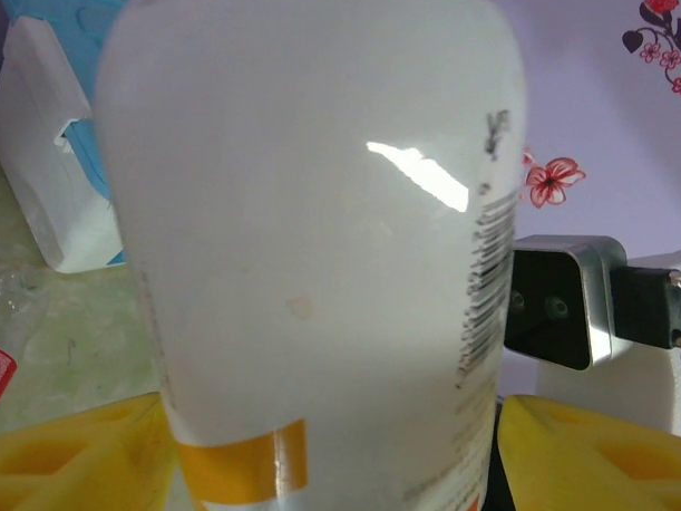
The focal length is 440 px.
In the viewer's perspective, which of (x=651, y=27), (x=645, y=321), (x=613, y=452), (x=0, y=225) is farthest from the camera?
(x=651, y=27)

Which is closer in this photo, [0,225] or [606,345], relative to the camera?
[606,345]

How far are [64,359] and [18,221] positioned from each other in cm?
14.6

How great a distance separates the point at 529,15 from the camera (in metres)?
0.547

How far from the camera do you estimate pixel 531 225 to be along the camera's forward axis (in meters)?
0.586

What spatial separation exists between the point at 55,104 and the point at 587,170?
22.17 inches

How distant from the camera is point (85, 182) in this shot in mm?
335

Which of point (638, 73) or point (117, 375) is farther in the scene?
point (638, 73)

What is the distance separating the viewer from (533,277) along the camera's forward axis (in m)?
0.156

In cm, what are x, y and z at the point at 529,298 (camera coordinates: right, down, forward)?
(6.9, 1.6, 16.0)

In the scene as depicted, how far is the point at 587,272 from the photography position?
0.139 m

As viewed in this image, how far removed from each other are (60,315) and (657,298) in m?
0.458

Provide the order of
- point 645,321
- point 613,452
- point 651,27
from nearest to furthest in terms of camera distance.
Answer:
point 613,452 → point 645,321 → point 651,27

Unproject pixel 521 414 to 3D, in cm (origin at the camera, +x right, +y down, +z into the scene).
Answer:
(3.4, 3.0, 8.2)

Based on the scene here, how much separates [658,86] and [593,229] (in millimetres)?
173

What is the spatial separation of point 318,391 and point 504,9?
0.639 metres

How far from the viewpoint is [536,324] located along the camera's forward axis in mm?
160

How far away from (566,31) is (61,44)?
1.776ft

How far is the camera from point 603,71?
1.698ft

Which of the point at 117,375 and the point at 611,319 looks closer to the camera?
the point at 611,319

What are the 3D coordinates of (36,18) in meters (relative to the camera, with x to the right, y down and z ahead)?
(-0.231, -0.180, 0.324)

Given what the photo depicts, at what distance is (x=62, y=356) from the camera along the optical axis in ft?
1.292

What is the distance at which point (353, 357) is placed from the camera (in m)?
0.062
